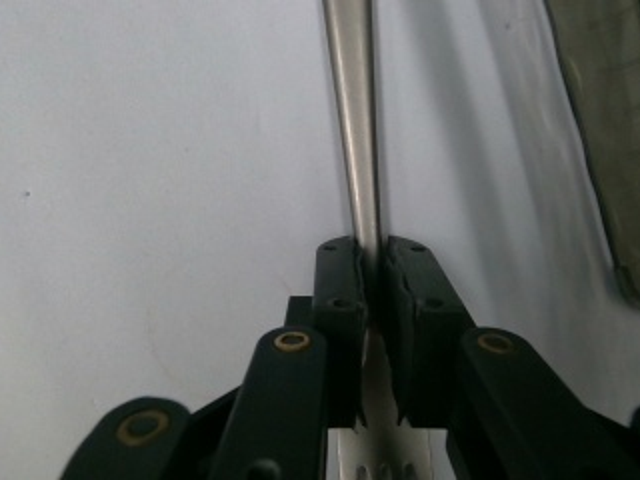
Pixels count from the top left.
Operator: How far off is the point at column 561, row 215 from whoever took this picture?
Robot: Estimated at 10.4 centimetres.
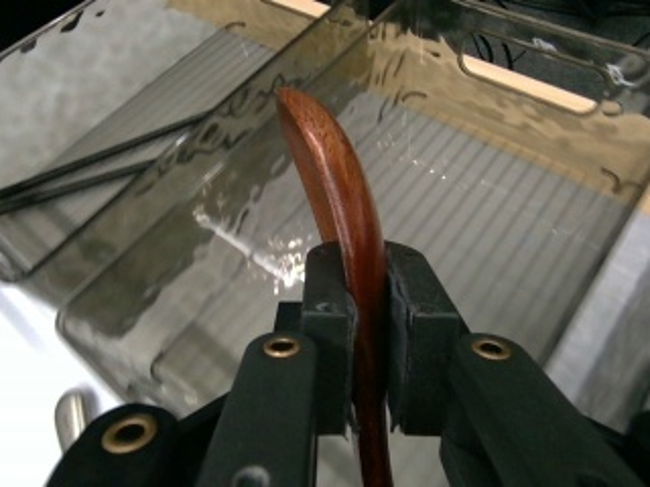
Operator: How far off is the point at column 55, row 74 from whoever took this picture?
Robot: Estimated at 29.5 centimetres.
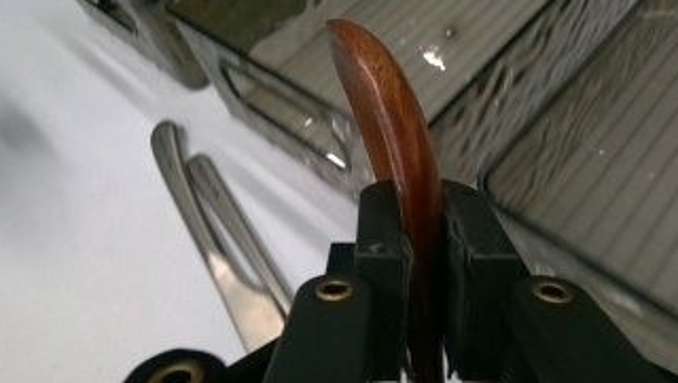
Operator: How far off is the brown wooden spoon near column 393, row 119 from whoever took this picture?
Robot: Estimated at 8.6 centimetres.
